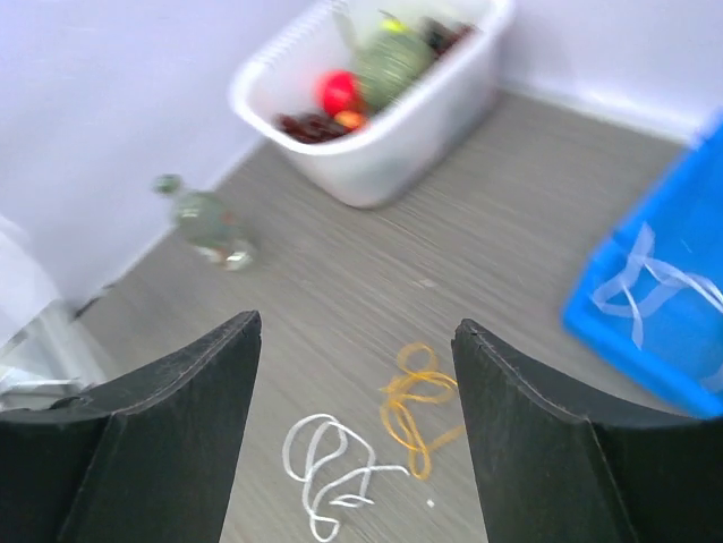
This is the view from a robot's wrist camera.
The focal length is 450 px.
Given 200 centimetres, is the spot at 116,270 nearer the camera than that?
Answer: yes
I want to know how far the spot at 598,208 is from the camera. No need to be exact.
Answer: 52 centimetres
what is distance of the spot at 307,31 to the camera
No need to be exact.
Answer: 66 centimetres
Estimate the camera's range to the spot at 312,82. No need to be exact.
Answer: 70 centimetres
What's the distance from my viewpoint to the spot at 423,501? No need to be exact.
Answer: 42 centimetres
